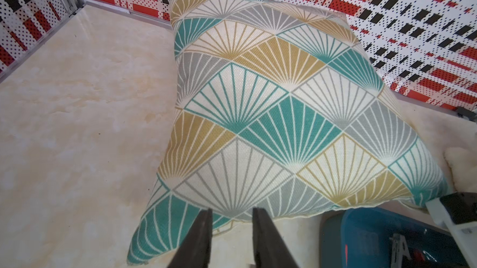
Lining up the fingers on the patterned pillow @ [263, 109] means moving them 3.5 centimeters right and 0.7 centimeters up.
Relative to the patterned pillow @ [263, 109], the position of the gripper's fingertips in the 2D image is lower.
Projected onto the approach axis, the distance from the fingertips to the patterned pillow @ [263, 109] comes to 11.1 centimeters.
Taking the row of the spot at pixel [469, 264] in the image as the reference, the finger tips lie above it.
